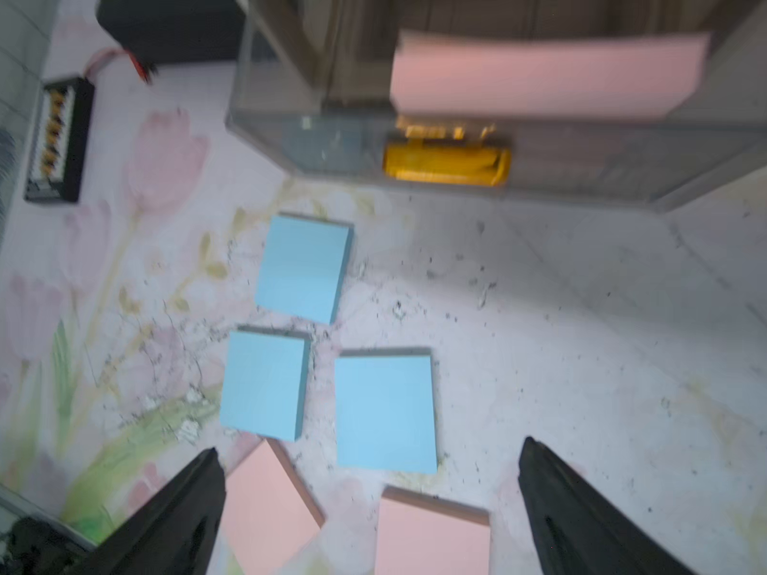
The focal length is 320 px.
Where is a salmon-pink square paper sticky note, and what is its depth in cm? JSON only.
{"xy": [433, 535], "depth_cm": 22.3}
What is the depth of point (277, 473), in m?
0.262
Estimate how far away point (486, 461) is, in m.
0.228
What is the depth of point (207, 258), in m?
0.318
